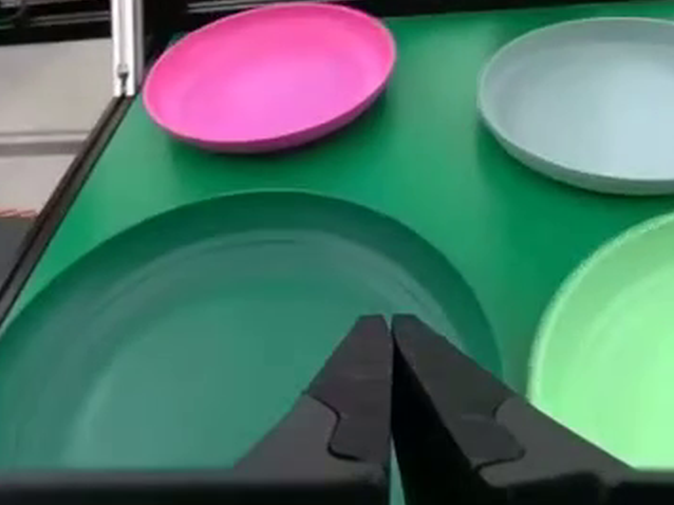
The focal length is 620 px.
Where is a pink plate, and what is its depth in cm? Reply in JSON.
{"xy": [262, 82], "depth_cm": 48.9}
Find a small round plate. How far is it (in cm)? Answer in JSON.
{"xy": [635, 107], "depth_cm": 40.1}
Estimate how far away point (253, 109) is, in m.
0.466
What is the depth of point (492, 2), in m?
0.521
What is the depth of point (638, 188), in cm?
34.0
